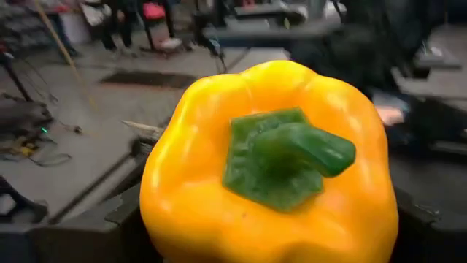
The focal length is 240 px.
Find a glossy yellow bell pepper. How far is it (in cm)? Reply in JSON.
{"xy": [213, 226], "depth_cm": 6.0}
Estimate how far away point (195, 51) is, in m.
4.218
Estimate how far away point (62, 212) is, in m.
1.511
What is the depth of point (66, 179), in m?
1.769
